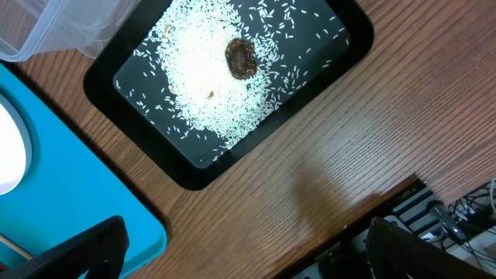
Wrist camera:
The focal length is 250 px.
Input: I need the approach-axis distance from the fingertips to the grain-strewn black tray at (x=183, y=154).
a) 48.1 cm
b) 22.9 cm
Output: b
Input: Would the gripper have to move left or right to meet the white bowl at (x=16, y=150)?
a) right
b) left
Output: b
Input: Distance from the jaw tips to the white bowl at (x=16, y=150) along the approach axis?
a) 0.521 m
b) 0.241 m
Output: b
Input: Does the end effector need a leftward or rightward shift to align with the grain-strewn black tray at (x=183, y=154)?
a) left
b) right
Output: a
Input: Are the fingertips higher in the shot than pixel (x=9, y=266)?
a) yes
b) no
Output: a
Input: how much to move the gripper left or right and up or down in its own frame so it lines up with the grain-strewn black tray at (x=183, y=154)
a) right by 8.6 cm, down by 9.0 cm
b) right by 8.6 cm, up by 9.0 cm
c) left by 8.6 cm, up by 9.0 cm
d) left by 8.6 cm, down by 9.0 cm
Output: d
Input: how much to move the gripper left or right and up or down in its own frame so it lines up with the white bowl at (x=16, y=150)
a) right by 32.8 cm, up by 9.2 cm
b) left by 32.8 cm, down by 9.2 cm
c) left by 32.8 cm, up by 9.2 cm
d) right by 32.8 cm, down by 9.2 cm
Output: b
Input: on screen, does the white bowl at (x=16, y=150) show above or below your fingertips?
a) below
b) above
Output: b
